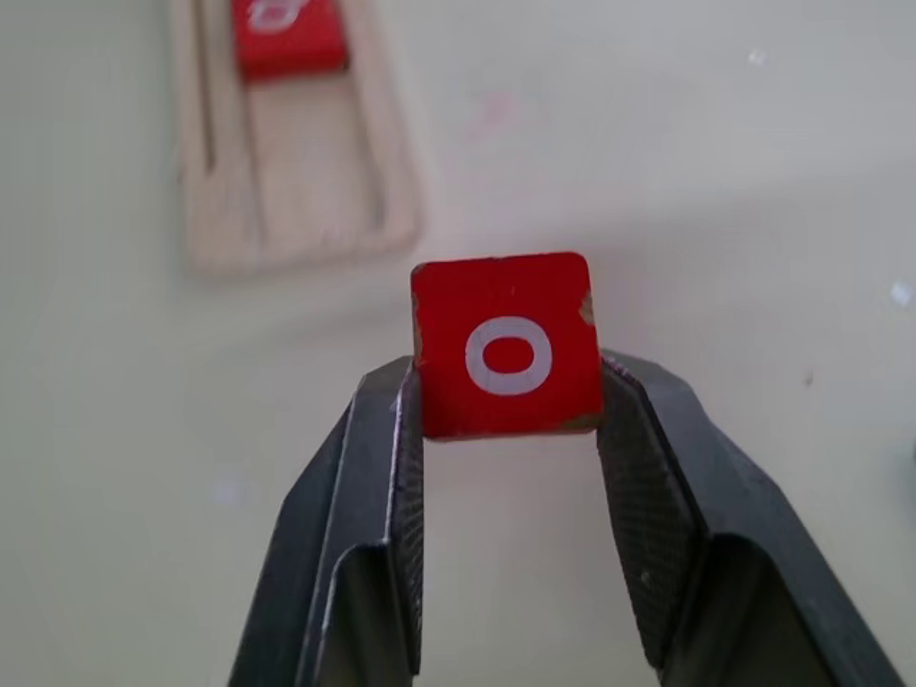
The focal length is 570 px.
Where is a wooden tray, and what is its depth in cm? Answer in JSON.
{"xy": [296, 165], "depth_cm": 15.9}
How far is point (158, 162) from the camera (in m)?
0.159
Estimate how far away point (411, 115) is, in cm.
17.4
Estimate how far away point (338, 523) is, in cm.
6.1
